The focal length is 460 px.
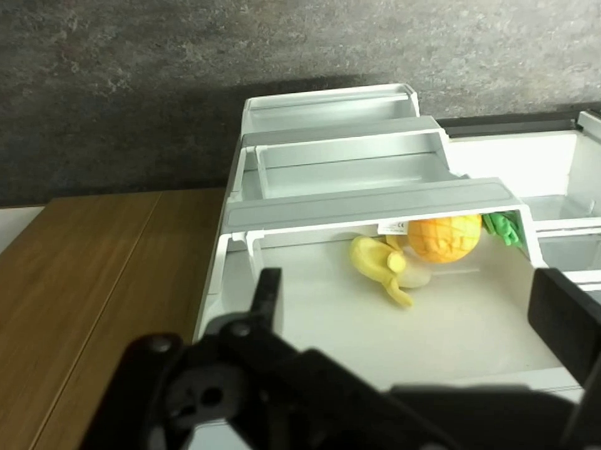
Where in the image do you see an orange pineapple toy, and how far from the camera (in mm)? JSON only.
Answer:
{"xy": [446, 238], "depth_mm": 593}

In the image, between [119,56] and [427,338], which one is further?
[119,56]

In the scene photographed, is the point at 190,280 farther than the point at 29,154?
No

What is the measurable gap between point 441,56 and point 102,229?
1.111m

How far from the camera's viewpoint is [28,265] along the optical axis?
1191mm

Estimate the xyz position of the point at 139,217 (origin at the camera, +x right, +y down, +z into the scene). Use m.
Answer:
(-0.474, -0.023, 1.377)

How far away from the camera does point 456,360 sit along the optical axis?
582 millimetres

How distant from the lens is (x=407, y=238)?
0.647 meters

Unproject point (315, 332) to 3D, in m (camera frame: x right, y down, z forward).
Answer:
(0.022, 0.152, 0.645)

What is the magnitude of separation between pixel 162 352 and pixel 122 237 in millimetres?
1257

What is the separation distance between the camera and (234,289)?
2.091 ft

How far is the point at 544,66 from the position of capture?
1360 mm

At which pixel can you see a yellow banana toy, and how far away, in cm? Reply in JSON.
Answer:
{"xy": [372, 259], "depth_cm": 65.5}

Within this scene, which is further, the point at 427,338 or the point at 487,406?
the point at 427,338

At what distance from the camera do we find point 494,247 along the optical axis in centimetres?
67.2

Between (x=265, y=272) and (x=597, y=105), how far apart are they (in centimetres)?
161.9

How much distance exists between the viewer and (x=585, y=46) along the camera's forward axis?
1329mm

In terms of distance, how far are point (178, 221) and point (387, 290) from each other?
816 millimetres

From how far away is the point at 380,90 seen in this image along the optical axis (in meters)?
1.208
